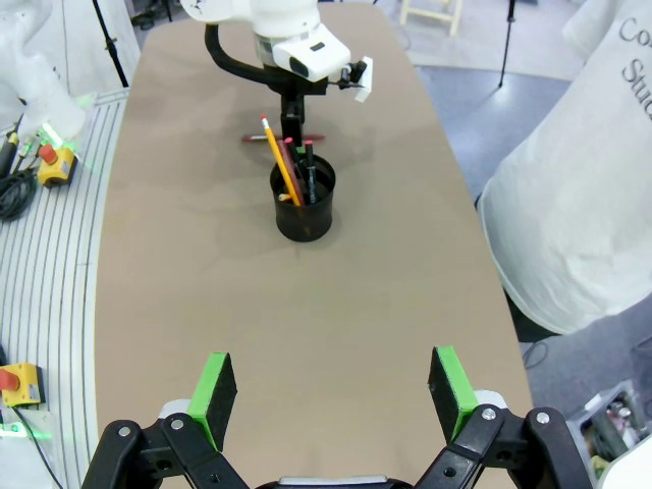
<question>Tell me the distance between the camera and pixel 38,197. (in inches) No need to be exact. Tell me briefly.</question>
<answer>Depth: 28 in.</answer>
<question>Tell me the distance between the camera and pixel 563,305. (in inches) No need to be exact. Tell me briefly.</question>
<answer>Depth: 21 in.</answer>
<question>Tell me the distance between the camera and pixel 75,374. (in inches) No need to be exact. Tell me briefly.</question>
<answer>Depth: 22 in.</answer>
